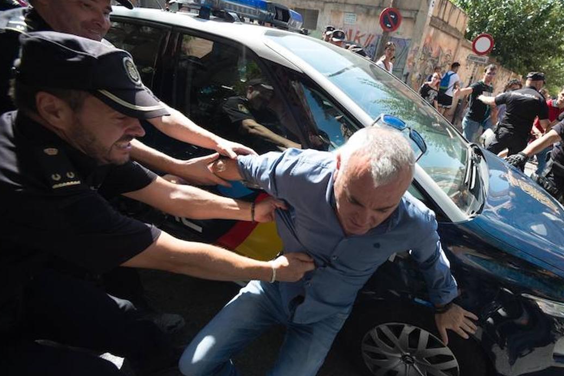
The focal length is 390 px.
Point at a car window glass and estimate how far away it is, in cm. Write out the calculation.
Pixel: (393, 103)
Opposite edges: (273, 30), (480, 198)
Span in pixels = √((480 − 273)² + (198 − 30)²) = 267 px
Real span ≈ 124.4 cm
Distance from the camera = focal length × real span / span in pixels = 390 × 124.4 / 267 = 181.7 cm
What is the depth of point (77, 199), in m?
1.035
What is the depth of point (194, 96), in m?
1.916
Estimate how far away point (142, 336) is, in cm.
153.3
